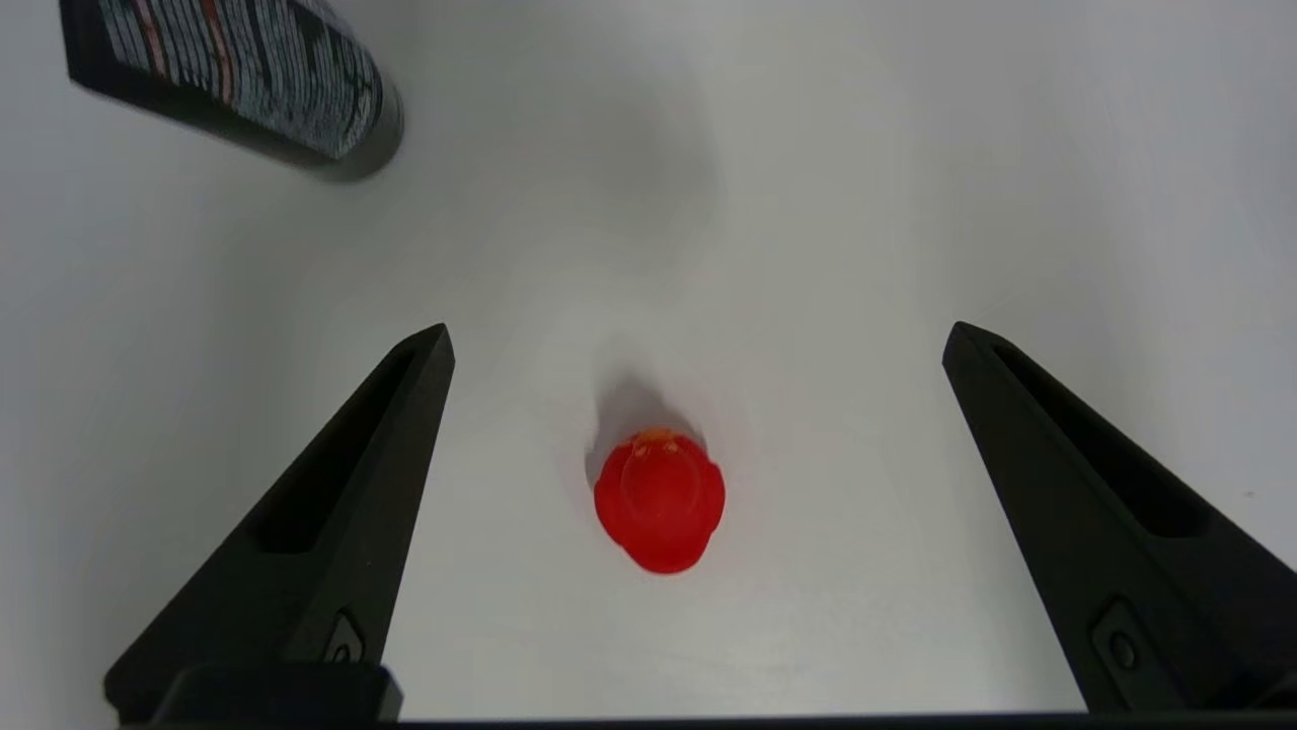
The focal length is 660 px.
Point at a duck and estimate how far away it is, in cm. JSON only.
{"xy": [659, 500], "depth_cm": 21.3}
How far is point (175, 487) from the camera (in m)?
0.24
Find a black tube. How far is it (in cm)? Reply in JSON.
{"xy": [234, 81], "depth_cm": 14.3}
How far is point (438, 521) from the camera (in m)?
0.25
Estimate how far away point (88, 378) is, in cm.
23.8
